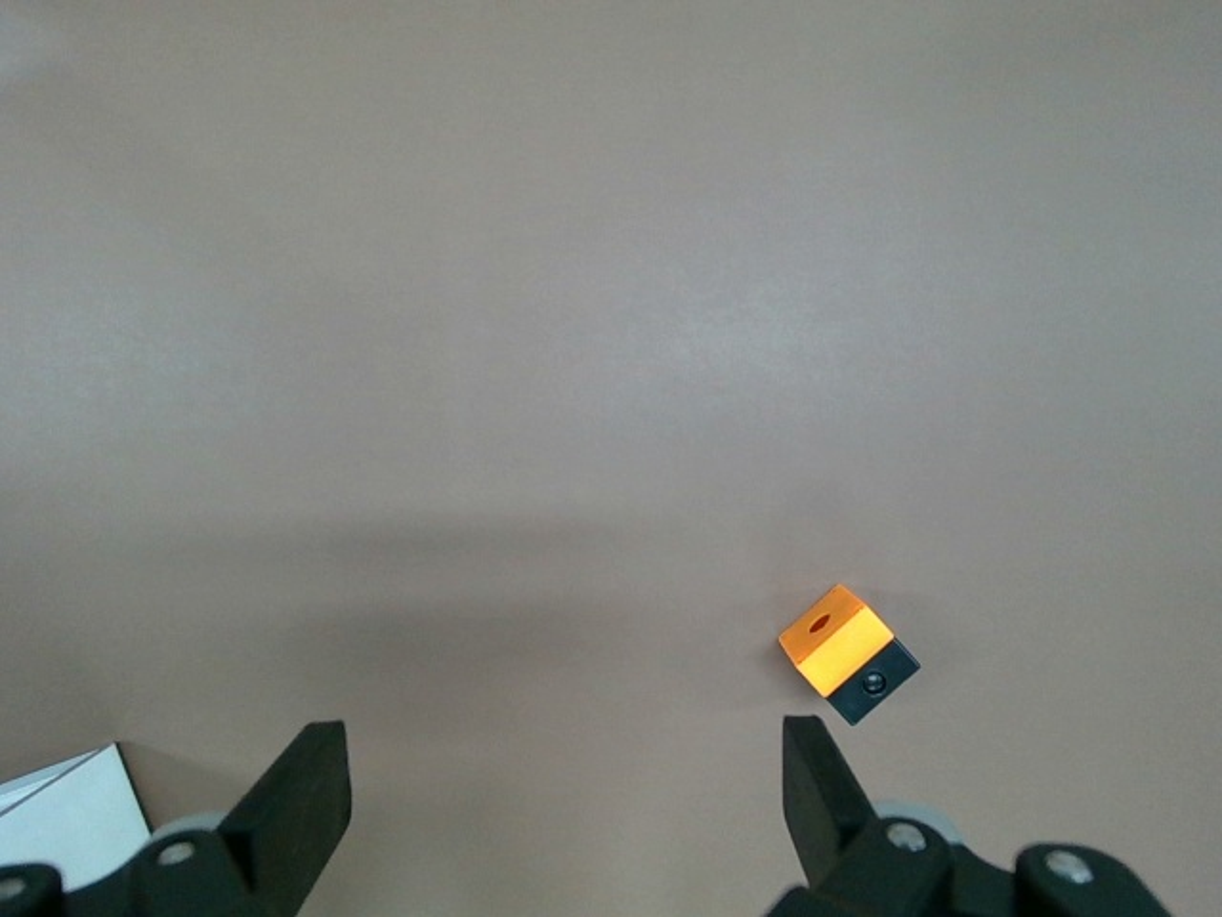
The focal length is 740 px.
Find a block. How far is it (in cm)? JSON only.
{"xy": [842, 648], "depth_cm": 55.8}
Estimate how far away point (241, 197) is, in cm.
61.4
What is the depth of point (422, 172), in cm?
61.1
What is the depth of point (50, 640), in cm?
64.5
